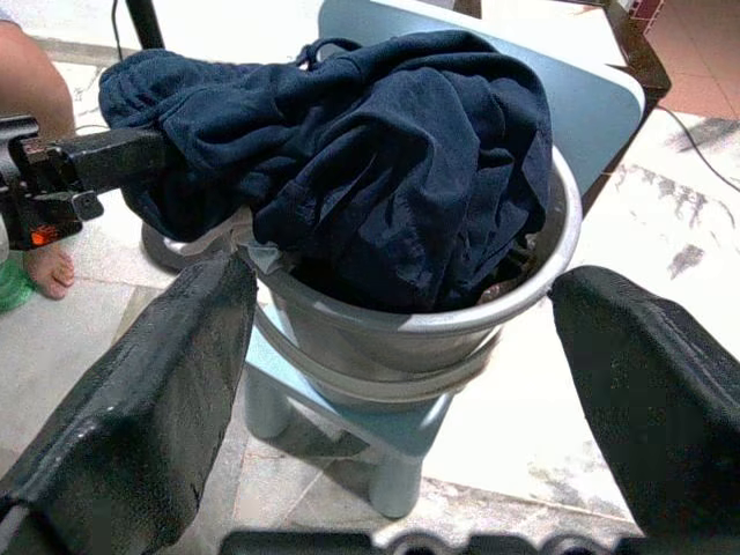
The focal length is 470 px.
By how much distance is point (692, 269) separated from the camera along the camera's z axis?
117.7cm

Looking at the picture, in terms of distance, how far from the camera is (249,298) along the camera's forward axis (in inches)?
3.75

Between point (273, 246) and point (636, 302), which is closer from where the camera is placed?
point (636, 302)

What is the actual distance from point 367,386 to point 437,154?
0.807 feet

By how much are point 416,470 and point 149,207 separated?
54.2 centimetres

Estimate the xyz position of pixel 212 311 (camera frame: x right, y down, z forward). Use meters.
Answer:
(-0.025, 0.007, 0.074)

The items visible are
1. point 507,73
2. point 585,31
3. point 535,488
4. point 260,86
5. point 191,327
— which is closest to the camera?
point 191,327

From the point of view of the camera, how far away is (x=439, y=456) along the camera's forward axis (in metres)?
0.873

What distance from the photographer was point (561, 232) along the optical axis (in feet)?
1.321

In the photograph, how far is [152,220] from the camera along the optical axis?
34.6 cm

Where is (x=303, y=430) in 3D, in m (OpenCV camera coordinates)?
(-0.123, 0.307, 0.889)

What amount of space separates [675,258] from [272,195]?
4.025 feet

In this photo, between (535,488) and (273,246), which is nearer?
(273,246)

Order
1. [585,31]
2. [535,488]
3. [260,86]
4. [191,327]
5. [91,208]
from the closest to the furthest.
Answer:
[191,327] → [91,208] → [260,86] → [535,488] → [585,31]

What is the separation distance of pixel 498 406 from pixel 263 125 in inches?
31.56

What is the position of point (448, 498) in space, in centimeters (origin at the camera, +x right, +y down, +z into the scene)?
(14.3, 41.0, 83.0)

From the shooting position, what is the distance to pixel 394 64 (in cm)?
33.9

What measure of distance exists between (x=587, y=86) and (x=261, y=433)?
74.6 centimetres

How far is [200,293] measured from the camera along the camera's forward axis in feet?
0.250

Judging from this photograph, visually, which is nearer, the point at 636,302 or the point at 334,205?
the point at 636,302

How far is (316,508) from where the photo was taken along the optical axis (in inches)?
31.85

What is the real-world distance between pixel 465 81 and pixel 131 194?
254 millimetres

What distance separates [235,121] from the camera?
302 millimetres
